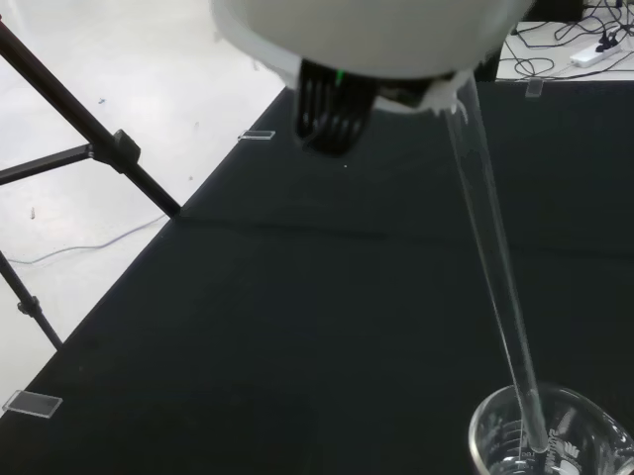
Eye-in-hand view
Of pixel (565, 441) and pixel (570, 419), pixel (570, 419) is higher.
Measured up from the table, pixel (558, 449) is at 2.0 inches.
